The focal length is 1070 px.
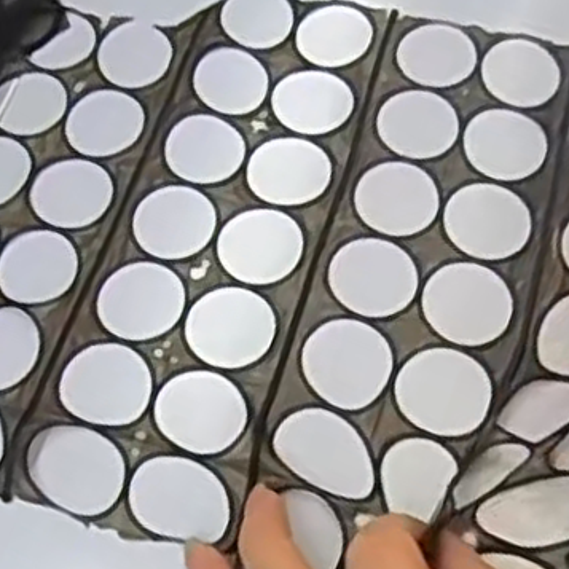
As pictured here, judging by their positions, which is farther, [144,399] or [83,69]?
[83,69]

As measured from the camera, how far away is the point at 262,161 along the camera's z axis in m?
0.40

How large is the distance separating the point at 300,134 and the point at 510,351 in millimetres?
112

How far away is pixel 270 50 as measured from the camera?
1.381 ft

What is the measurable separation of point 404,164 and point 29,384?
0.16 m

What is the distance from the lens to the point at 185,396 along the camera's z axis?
0.36m

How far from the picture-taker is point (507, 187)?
0.39 m

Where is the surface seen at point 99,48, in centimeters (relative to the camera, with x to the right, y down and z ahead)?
(-7.5, -9.5, 42.3)

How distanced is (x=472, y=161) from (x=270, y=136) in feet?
0.25

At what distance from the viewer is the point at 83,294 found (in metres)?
0.38

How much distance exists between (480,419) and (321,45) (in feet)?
0.53

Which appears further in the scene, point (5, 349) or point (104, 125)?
point (104, 125)

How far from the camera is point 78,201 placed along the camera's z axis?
394 millimetres

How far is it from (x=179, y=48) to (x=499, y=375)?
179 millimetres

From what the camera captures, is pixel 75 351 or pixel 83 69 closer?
pixel 75 351

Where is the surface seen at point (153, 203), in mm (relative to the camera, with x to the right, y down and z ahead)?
(-49, -30, 394)

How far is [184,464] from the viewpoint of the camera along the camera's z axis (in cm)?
35.6

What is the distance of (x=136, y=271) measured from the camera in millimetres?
384

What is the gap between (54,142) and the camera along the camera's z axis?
40.6cm

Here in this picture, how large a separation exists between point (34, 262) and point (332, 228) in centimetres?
10.9

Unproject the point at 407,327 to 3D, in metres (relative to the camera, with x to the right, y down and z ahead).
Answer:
(0.042, 0.014, 0.373)
